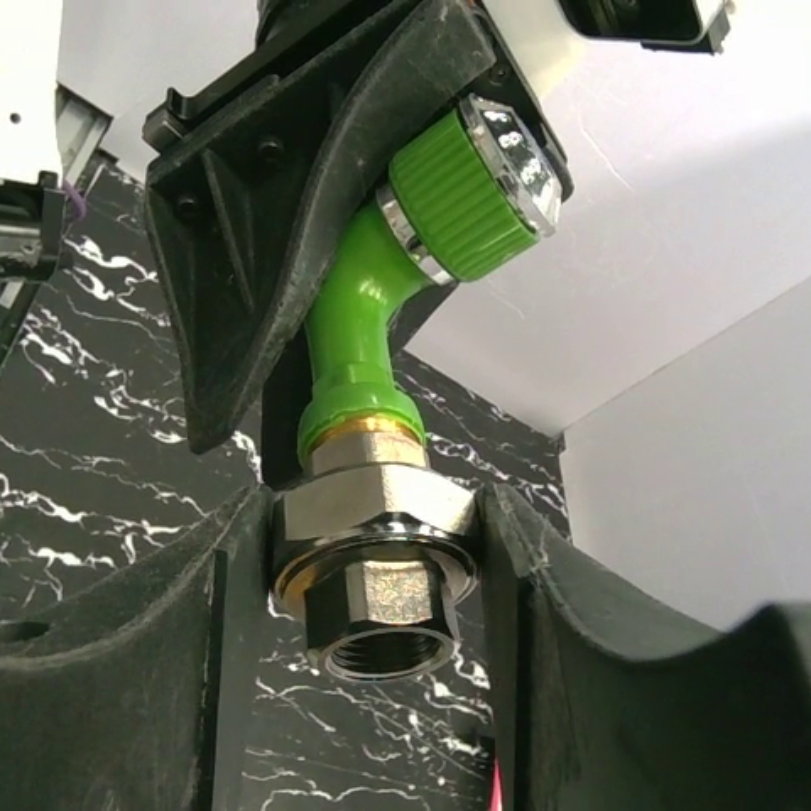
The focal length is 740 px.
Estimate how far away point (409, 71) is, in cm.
16.8
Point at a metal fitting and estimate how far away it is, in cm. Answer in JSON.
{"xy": [375, 573], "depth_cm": 12.6}
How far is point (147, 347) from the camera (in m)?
0.65
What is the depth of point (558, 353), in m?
1.00
